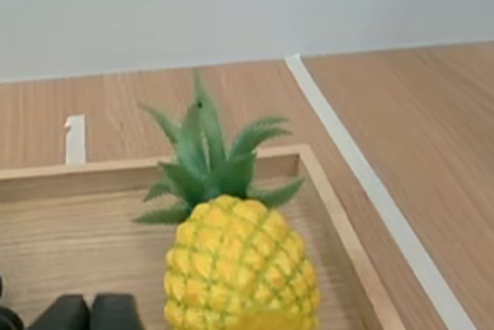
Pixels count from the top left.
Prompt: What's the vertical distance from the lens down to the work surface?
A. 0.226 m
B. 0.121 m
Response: A. 0.226 m

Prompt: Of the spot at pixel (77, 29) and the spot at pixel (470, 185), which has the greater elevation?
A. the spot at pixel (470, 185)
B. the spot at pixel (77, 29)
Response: B. the spot at pixel (77, 29)

